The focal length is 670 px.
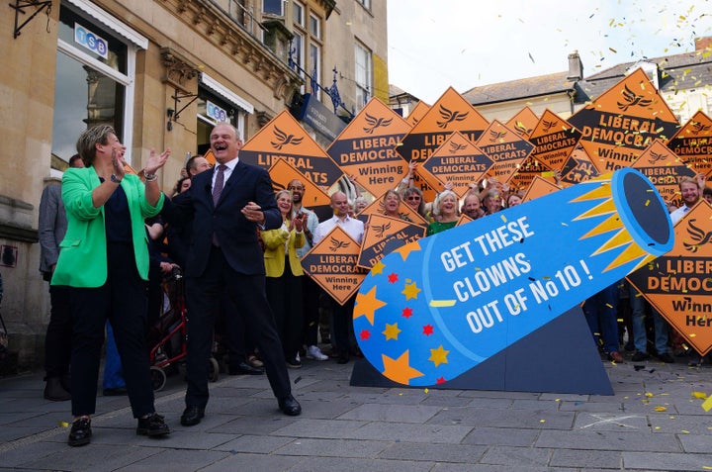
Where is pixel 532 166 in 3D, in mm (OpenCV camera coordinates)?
(2739, -1074, 10375)

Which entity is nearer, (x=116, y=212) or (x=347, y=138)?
(x=116, y=212)

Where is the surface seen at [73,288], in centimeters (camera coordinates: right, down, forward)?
(-172, 32, 408)

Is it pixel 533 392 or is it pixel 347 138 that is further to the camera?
pixel 347 138

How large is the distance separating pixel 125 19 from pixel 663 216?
852 cm

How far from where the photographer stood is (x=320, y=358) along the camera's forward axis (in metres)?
7.94

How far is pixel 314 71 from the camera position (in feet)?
66.3

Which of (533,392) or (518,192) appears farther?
(518,192)

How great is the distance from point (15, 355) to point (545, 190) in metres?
6.20

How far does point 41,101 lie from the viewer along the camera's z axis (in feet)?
27.7

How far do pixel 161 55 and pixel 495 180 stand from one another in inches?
243

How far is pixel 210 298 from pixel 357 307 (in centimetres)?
164

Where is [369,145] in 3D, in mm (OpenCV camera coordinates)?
(185, -1245, 9250)

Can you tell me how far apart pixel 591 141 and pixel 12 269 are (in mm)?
7332

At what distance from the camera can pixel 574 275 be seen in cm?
535

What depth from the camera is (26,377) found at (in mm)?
7062

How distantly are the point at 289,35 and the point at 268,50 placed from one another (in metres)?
1.76

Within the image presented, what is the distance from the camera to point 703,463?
314cm

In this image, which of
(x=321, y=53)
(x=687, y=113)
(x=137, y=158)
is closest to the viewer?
(x=137, y=158)

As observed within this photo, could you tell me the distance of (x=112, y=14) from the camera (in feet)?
33.2

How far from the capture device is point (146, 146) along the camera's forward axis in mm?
10906

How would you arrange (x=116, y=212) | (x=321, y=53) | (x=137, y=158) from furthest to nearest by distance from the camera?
(x=321, y=53), (x=137, y=158), (x=116, y=212)

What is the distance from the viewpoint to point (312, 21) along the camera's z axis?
20.4 metres
